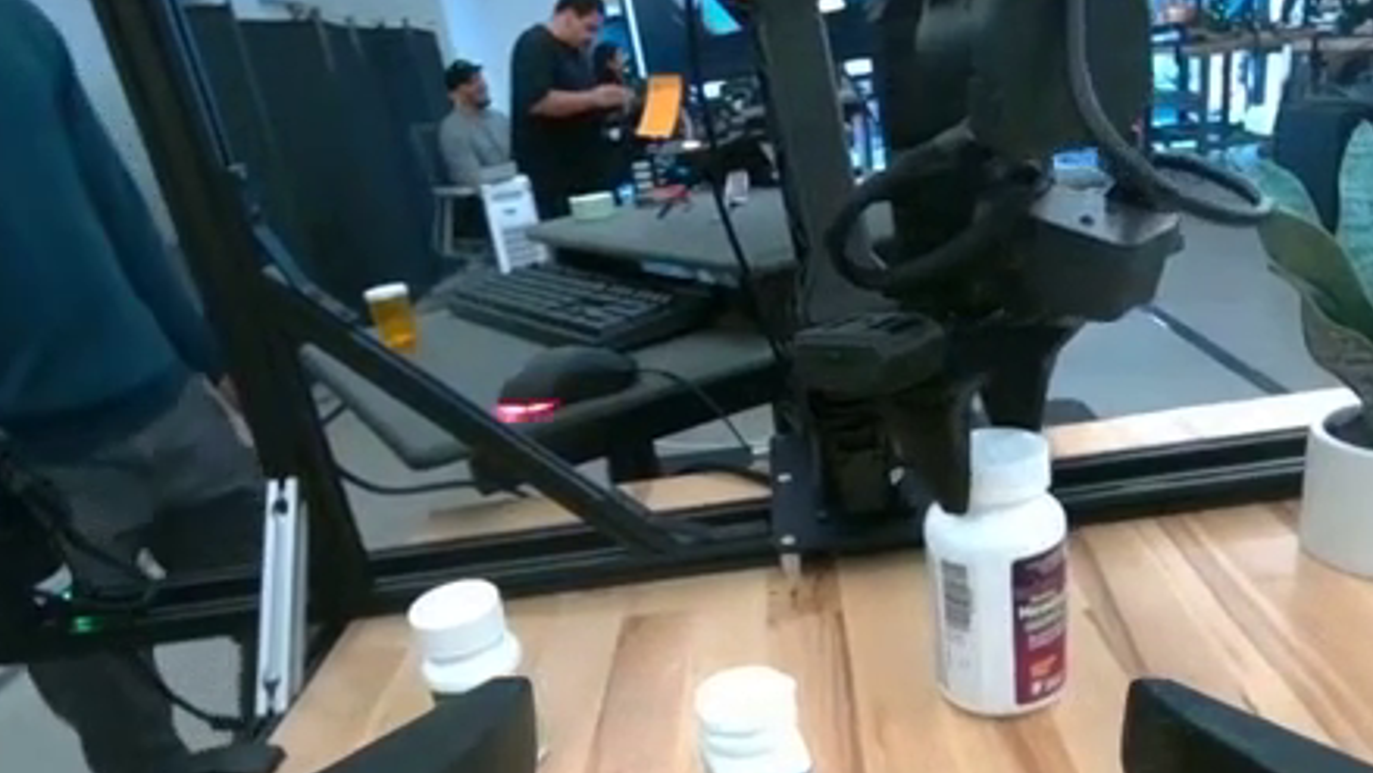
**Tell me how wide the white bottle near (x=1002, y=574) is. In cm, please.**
roughly 6cm

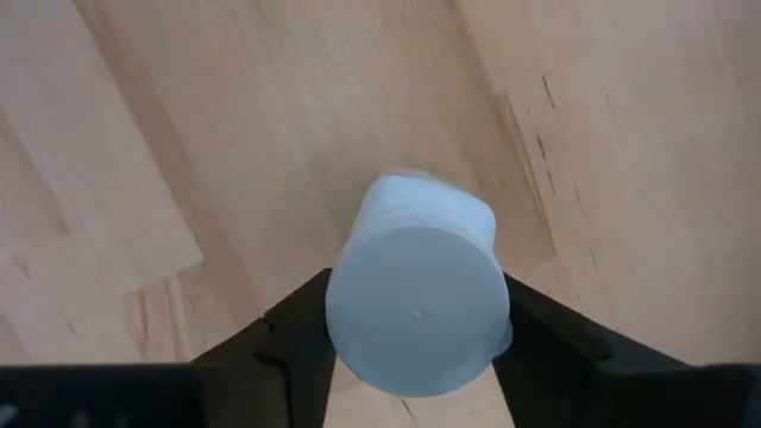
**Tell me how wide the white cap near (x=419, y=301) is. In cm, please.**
roughly 4cm

